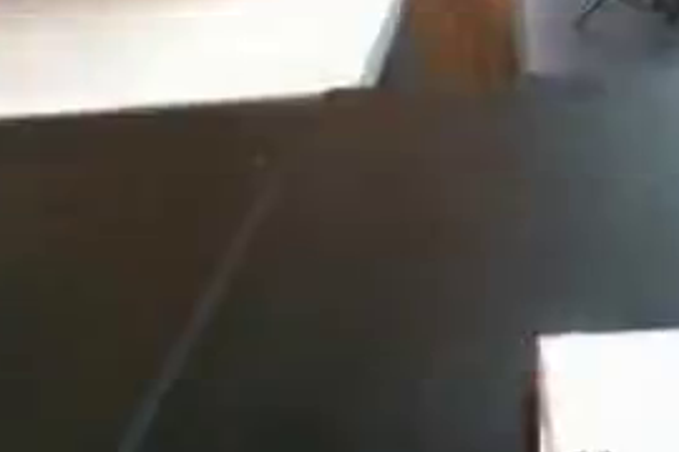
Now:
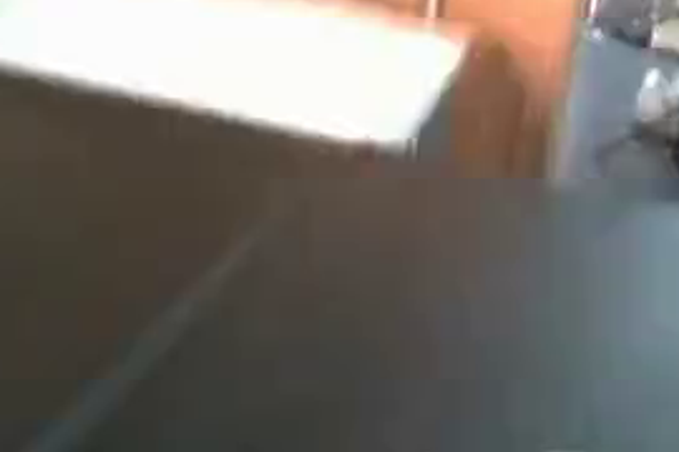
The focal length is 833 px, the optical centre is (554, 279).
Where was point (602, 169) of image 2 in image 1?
[582, 37]
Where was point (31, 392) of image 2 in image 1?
[106, 401]
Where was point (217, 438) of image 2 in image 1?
[269, 395]
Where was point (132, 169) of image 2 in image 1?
[129, 182]
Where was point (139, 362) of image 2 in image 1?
[186, 351]
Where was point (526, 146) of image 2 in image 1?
[496, 43]
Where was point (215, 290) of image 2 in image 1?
[232, 270]
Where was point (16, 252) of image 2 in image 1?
[54, 287]
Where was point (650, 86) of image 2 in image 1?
out of view
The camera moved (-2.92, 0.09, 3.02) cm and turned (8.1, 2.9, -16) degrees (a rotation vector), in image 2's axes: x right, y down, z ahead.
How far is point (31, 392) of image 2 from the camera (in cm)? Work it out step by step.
Same point in image 1: (106, 401)
Lens distortion: small
Without the rotation = (106, 401) rotated by (-8.1, -2.9, 16) degrees = (6, 386)
Disparity in x = 6 − 31 = -25 px
Pixels from centre = 6 − 554 = -548 px
Depth = (focal length × move right − pixels from centre × move ahead) ÷ disparity = (833 × (-2.92) − (-548) × 3.02) ÷ (-25) = (-2432.36 − (-1654.96)) ÷ (-25) = -777.4 ÷ (-25) = 31.1 cm
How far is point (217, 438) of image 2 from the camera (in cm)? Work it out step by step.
Same point in image 1: (269, 395)
Lens distortion: small
Without the rotation = (269, 395) rotated by (-8.1, -2.9, 16) degrees = (175, 426)
Disparity in x = 175 − 217 = -42 px
Pixels from centre = 175 − 554 = -379 px
Depth = (focal length × move right − pixels from centre × move ahead) ÷ disparity = (833 × (-2.92) − (-379) × 3.02) ÷ (-42) = (-2432.36 − (-1144.58)) ÷ (-42) = -1287.78 ÷ (-42) = 30.7 cm
